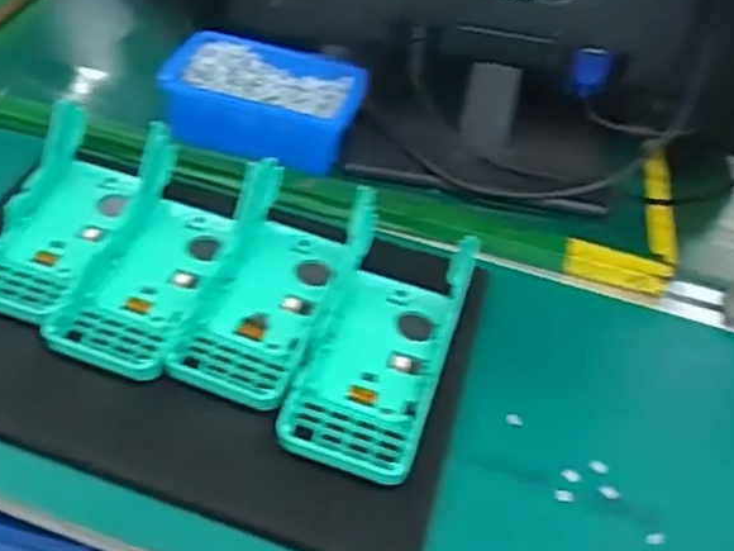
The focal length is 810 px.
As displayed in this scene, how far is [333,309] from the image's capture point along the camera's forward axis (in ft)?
1.664

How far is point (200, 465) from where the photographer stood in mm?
473

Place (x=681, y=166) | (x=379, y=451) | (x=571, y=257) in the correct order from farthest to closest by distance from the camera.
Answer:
1. (x=681, y=166)
2. (x=571, y=257)
3. (x=379, y=451)

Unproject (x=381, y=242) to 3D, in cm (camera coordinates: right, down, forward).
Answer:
(0.9, -2.3, 56.3)

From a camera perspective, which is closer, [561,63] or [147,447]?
[147,447]

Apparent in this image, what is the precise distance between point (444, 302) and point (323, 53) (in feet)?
0.831

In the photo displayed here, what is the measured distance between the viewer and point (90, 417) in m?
0.481

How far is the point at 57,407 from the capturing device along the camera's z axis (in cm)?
48.0

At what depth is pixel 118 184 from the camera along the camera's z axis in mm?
593

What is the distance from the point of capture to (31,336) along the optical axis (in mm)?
472

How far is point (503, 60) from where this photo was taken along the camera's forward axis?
2.066 ft

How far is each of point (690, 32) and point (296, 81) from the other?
0.956 ft

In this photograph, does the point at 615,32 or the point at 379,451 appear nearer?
the point at 379,451

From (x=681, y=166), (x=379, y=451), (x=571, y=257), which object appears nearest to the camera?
(x=379, y=451)

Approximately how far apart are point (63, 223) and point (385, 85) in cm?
27.9

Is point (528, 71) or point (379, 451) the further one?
point (528, 71)

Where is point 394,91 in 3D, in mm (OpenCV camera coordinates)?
(21, -148, 663)

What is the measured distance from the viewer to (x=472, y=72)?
0.640m

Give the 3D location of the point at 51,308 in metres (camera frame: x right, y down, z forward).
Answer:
(-0.193, 0.020, 0.477)

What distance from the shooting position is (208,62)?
643 mm

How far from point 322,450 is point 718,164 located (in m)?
0.516

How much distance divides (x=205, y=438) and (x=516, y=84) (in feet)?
1.185
